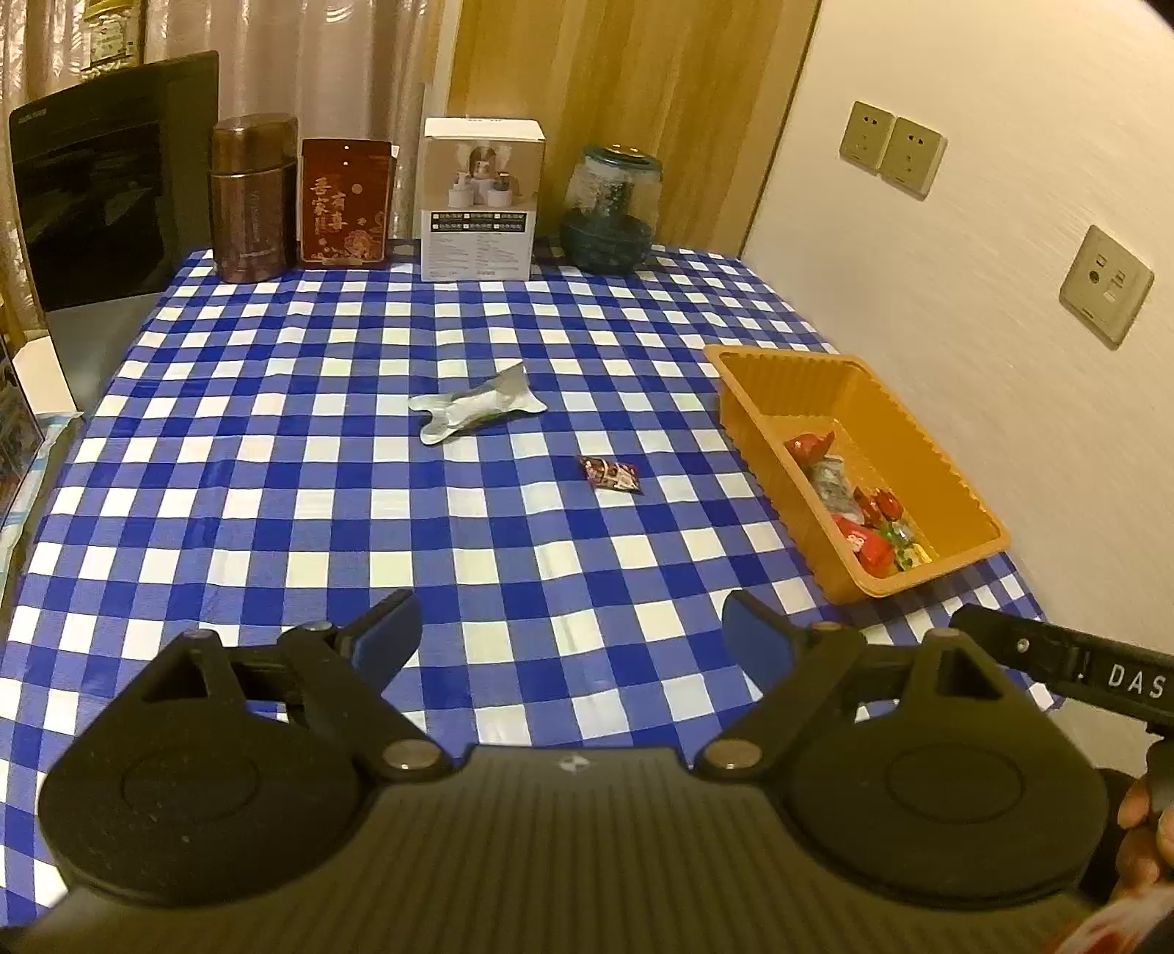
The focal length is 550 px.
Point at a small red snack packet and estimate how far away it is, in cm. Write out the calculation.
Location: (609, 475)
Opposite edges: (584, 470), (637, 478)
Span in the image = √((637 − 584)² + (478 − 470)²) = 54 px
True span ≈ 4.2 cm
Distance = focal length × true span / span in the image = 550 × 4.2 / 54 = 42.8 cm
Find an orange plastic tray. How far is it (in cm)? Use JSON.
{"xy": [776, 395], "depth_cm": 51.5}
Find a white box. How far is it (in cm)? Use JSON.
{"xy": [478, 166], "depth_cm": 52.8}
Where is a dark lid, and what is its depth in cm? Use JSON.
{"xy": [258, 140], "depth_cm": 45.2}
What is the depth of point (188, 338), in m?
0.454
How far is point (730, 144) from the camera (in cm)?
70.7
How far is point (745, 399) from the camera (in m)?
0.422
